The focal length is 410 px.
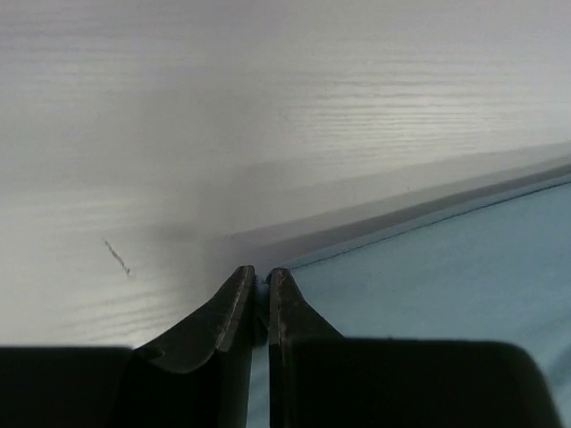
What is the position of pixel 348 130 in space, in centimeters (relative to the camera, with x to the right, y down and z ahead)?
(2.6, -3.5, 17.4)

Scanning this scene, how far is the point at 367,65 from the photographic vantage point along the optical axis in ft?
0.554

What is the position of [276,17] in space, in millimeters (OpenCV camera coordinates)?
(-3, -73, 154)

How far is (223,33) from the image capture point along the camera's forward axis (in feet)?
0.495

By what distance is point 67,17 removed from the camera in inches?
5.37

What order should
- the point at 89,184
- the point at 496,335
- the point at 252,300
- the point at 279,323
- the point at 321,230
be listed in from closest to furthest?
the point at 279,323 → the point at 252,300 → the point at 89,184 → the point at 321,230 → the point at 496,335

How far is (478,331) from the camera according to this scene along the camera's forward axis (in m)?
0.214

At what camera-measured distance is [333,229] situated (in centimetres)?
18.6

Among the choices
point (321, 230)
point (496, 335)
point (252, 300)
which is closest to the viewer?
point (252, 300)

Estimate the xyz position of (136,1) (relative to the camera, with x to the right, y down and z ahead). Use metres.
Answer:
(-0.051, -0.072, 0.141)

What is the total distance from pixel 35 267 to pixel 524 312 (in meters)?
0.235

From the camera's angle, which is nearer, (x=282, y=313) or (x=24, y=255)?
(x=282, y=313)

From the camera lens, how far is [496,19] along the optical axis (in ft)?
0.586

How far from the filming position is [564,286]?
21.7 centimetres

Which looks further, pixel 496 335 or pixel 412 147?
pixel 496 335

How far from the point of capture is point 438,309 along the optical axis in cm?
20.6

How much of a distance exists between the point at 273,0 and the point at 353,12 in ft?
0.105

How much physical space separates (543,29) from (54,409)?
0.740 feet

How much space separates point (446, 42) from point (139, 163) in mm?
135

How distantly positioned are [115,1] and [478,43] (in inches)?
5.74

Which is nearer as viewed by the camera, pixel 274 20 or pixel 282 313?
pixel 282 313

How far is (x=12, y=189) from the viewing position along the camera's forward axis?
0.478 feet

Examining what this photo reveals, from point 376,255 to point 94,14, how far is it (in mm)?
145
